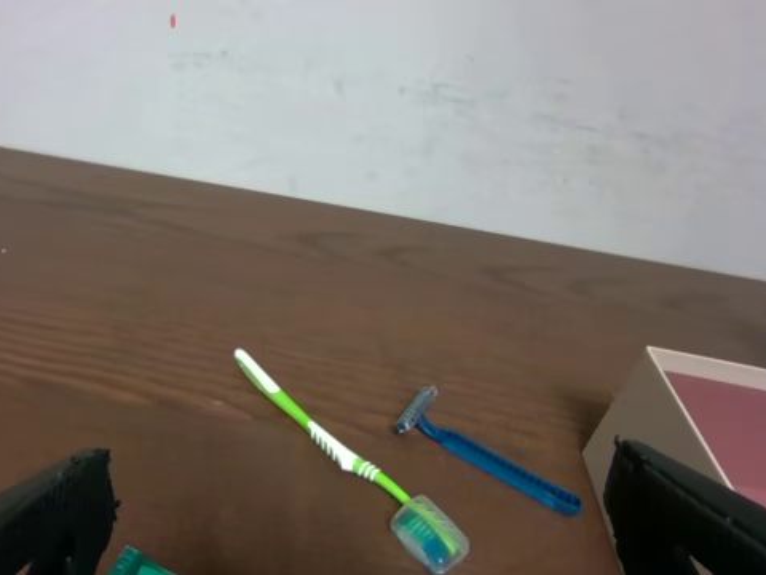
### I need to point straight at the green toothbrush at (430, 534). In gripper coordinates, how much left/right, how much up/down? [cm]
Right by 4.0 cm; down by 15.3 cm.

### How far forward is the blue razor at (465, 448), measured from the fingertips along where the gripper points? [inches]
About 7.0 in.

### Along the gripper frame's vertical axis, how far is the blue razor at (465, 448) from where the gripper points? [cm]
Down by 16.0 cm.

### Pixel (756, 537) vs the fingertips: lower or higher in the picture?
Lower.

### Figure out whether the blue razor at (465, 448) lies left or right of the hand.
Right.

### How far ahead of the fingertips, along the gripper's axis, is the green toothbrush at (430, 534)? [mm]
About 108 mm.

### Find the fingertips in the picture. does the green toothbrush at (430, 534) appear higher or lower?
Lower.

